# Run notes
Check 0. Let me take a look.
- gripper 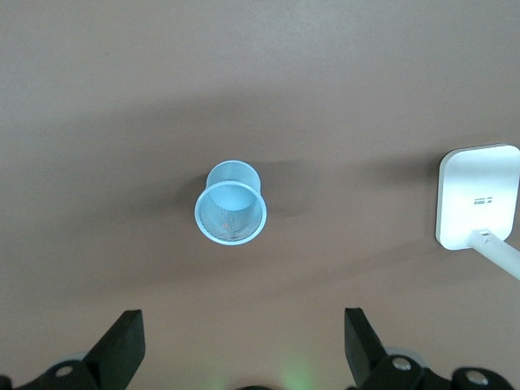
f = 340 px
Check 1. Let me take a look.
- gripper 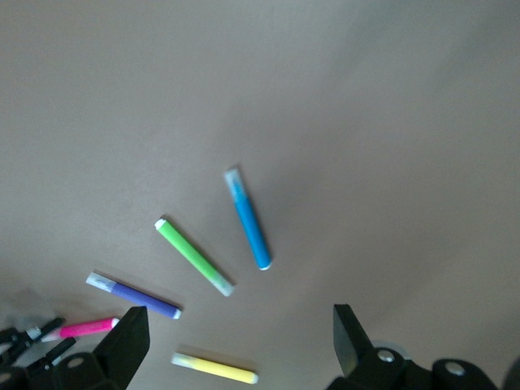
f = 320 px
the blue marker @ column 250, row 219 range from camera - 0.363 m
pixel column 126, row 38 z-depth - 0.299 m
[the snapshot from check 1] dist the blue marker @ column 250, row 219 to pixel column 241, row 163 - 0.067 m
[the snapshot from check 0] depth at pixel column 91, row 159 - 0.502 m
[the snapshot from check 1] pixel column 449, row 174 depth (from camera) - 0.332 m
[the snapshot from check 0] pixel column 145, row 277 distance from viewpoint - 0.578 m
